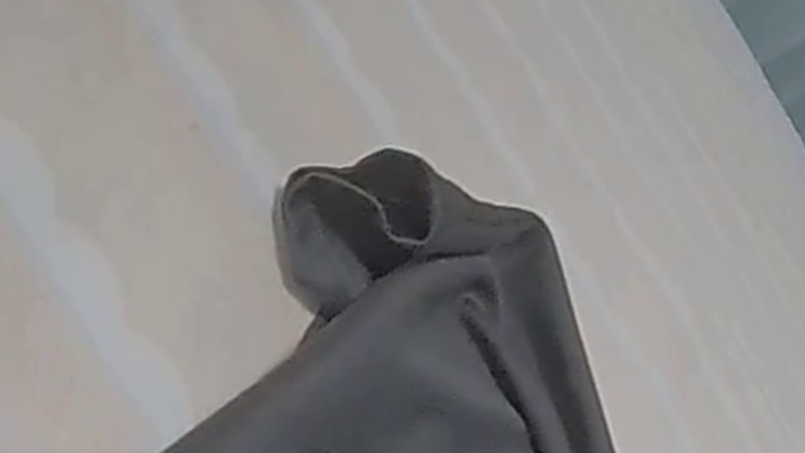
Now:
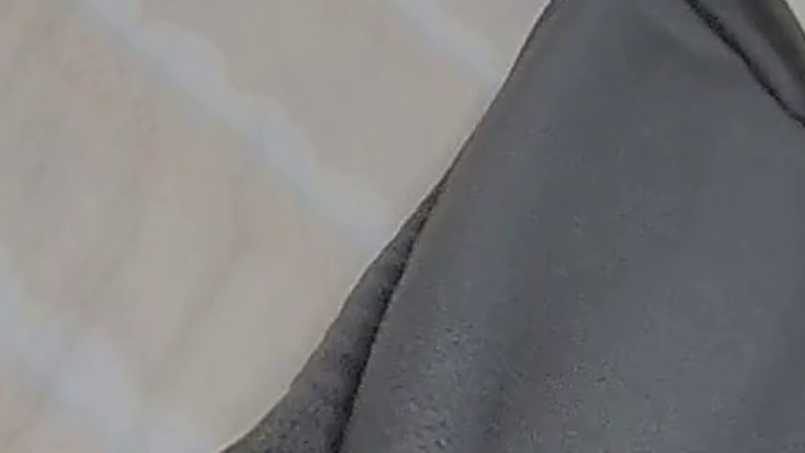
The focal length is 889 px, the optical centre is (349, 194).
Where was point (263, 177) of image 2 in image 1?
out of view
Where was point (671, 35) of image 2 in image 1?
[445, 385]
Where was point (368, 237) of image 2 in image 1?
out of view
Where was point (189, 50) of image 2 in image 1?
out of view
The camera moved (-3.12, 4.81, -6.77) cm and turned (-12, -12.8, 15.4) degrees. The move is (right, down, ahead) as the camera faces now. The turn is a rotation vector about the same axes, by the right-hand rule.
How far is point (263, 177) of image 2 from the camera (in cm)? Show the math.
Same point in image 1: out of view, so can't triangulate
Depth by eye ≈ 21.0 cm
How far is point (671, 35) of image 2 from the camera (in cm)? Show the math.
Same point in image 1: (445, 385)
Lens distortion: too large to triangulate
Depth by eye ≈ 29.5 cm
